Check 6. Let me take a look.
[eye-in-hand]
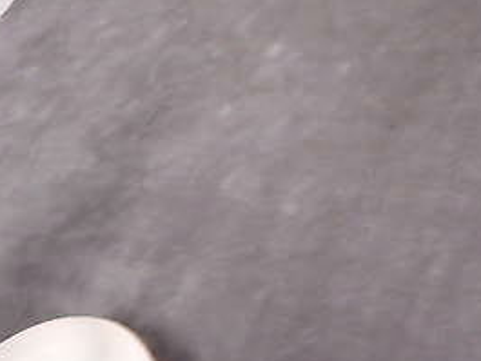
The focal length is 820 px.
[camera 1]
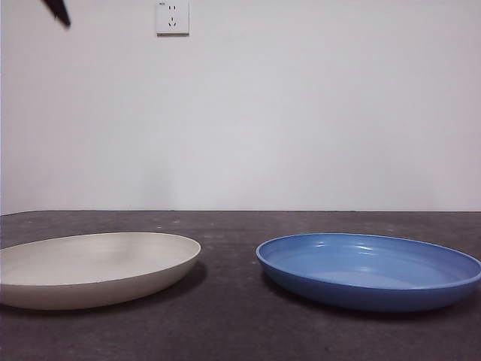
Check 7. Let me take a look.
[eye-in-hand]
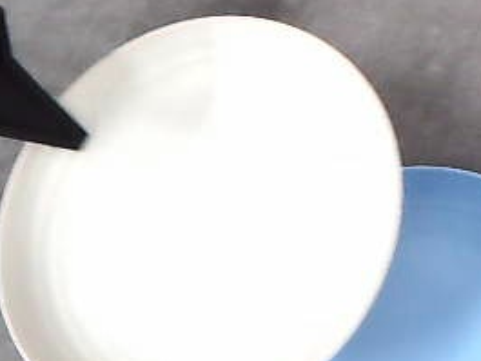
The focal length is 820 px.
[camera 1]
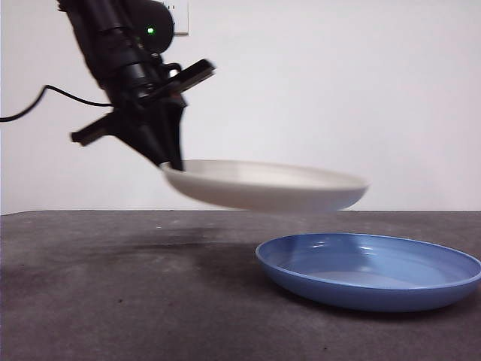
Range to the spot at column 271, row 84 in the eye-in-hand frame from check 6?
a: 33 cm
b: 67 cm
b

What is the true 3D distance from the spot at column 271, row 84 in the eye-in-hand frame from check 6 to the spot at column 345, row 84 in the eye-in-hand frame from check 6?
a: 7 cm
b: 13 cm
a

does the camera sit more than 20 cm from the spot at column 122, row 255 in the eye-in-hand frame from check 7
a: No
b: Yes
b

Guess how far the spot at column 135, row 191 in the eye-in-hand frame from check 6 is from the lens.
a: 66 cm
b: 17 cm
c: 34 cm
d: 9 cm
a

